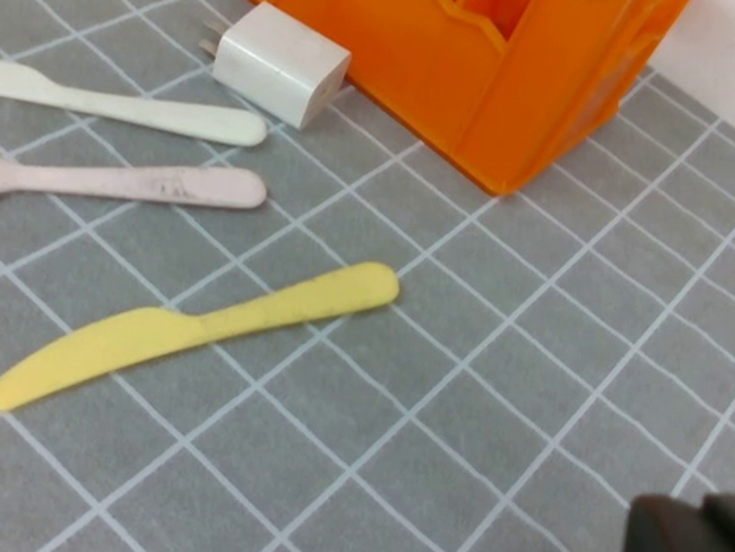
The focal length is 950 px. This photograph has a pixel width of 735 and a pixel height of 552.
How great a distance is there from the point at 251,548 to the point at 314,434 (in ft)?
0.178

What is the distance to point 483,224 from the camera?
476 millimetres

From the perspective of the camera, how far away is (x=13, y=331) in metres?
0.347

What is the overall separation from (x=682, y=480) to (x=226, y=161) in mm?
244

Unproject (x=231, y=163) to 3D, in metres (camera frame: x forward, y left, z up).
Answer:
(0.445, 0.064, 0.053)

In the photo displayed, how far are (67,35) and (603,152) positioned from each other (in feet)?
0.966

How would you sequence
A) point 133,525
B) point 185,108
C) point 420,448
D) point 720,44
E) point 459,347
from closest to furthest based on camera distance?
point 133,525, point 420,448, point 459,347, point 185,108, point 720,44

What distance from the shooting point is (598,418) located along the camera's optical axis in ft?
1.368

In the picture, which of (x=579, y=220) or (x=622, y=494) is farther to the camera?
(x=579, y=220)

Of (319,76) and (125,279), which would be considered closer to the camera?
(125,279)

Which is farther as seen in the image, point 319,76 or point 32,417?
point 319,76

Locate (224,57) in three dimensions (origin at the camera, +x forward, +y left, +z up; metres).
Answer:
(0.464, 0.069, 0.106)

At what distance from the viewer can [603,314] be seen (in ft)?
1.516

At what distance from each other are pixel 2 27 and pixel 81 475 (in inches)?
9.45

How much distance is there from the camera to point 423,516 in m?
0.355

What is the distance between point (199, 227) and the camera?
0.411m

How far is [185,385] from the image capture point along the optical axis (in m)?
0.357

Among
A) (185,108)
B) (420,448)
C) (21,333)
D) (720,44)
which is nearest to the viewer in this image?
(21,333)

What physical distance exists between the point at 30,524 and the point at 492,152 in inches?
11.07

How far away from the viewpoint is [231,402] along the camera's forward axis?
0.358m

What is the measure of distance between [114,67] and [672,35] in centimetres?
34.4

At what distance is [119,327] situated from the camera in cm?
36.0

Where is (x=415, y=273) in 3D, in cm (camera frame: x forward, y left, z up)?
(43.8, -2.2, 0.1)
